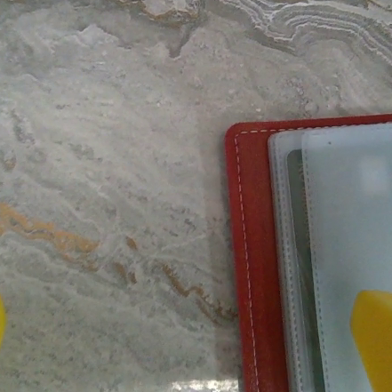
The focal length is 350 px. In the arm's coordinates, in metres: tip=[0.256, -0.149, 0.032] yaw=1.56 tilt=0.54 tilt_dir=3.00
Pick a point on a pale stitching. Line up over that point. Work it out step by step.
Pale stitching: pixel (245, 259)
Going straight down, the gripper lands at: (173, 294)
Gap right in the picture: about 0.023 m
Gap up in the picture: about 0.010 m
Picture right, in the arm's axes = (cos(yaw), sin(yaw)) = (cos(1.56), sin(1.56)) = (0.011, 1.000)
Picture up, in the arm's axes = (-sin(yaw), cos(yaw)) = (-1.000, 0.011)
Move = gap right * picture right + gap up * picture up = 0.023 * (0.011, 1.000) + 0.010 * (-1.000, 0.011) = (-0.010, 0.023) m
New position = tip + move = (0.256, -0.149) + (-0.010, 0.023) = (0.246, -0.126) m
Length of the move = sqrt((-0.010)^2 + 0.023^2) = 0.025 m
Lined up before moving (within 0.02 m)? 0.025 >= 0.02, so no
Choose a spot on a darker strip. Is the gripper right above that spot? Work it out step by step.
Darker strip: pixel (299, 233)
Going straight down, the gripper lands at: (173, 294)
Gap right in the picture: about 0.039 m
Gap up in the picture: about 0.019 m
Picture right, in the arm's axes = (cos(yaw), sin(yaw)) = (cos(1.56), sin(1.56)) = (0.011, 1.000)
Picture up, in the arm's axes = (-sin(yaw), cos(yaw)) = (-1.000, 0.011)
Move = gap right * picture right + gap up * picture up = 0.039 * (0.011, 1.000) + 0.019 * (-1.000, 0.011) = (-0.019, 0.039) m
New position = tip + move = (0.256, -0.149) + (-0.019, 0.039) = (0.237, -0.110) m
Length of the move = sqrt((-0.019)^2 + 0.039^2) = 0.043 m
Lined up (within 0.02 m)? 0.043 >= 0.02, so no
